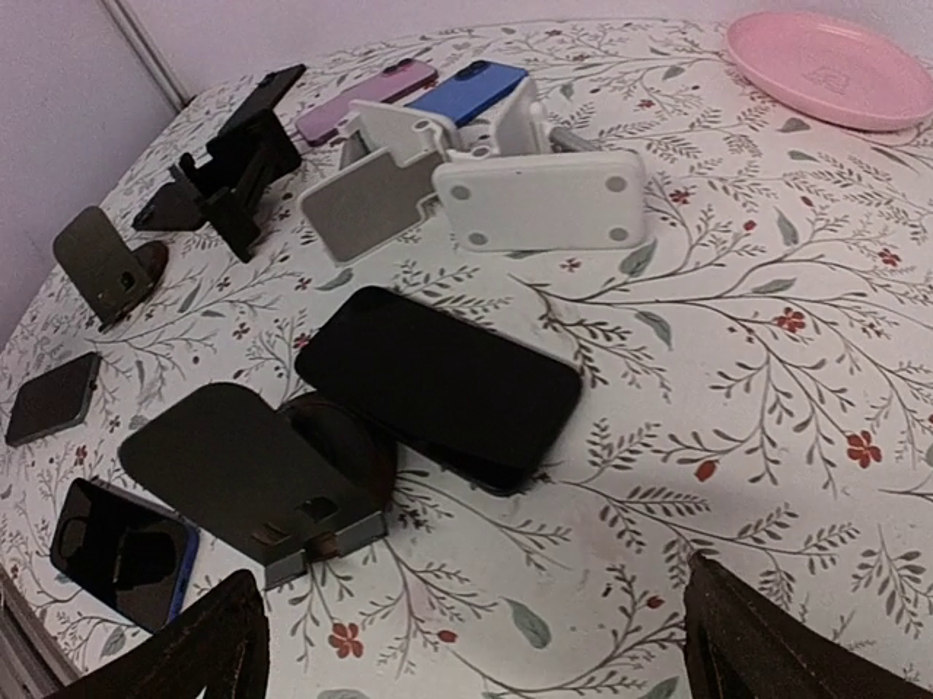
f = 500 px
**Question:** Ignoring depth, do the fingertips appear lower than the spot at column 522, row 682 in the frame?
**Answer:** No.

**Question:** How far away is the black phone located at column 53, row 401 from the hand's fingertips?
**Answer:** About 0.450 m.

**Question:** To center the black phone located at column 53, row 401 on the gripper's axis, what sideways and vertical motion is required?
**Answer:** 0.376 m to the left; 0.102 m down.

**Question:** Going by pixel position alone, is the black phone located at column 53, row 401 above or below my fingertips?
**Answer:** Above.

